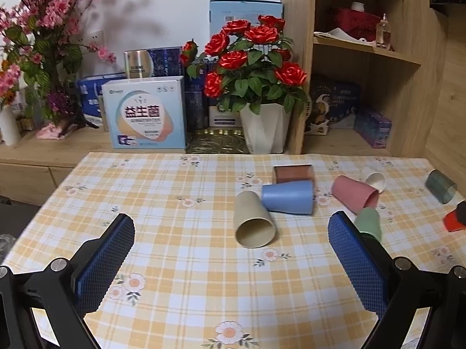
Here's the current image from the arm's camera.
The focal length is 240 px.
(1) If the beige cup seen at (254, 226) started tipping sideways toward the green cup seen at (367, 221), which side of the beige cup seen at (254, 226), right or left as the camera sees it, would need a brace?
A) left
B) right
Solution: B)
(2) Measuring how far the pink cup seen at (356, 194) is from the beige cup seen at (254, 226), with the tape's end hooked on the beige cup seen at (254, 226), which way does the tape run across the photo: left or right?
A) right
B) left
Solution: A)
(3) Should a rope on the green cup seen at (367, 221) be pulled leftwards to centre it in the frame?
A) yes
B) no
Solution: A)
